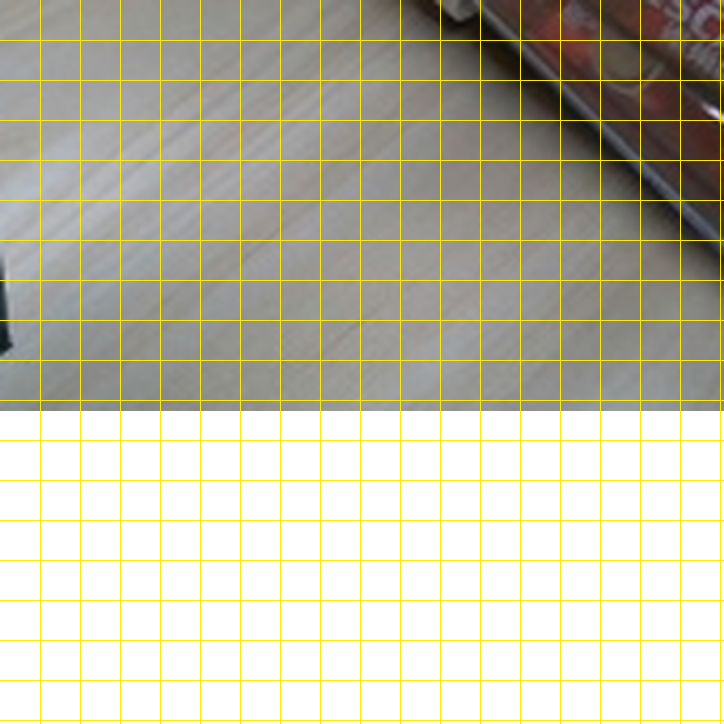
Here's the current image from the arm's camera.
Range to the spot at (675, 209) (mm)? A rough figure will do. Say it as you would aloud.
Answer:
two hundred six millimetres
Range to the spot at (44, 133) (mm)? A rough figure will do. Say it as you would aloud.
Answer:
one hundred ninety-six millimetres
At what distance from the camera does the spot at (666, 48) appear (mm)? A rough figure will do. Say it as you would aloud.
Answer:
one hundred sixty-three millimetres
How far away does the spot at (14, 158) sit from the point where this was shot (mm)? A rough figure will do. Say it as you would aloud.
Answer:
one hundred ninety-three millimetres
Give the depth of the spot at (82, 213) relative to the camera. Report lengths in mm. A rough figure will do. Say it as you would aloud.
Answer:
one hundred eighty-nine millimetres
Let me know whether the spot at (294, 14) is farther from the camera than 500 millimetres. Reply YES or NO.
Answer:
NO
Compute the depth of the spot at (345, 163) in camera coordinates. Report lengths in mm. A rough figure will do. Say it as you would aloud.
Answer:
two hundred one millimetres
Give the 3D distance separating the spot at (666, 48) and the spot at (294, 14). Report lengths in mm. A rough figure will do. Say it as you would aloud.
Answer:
ninety-one millimetres
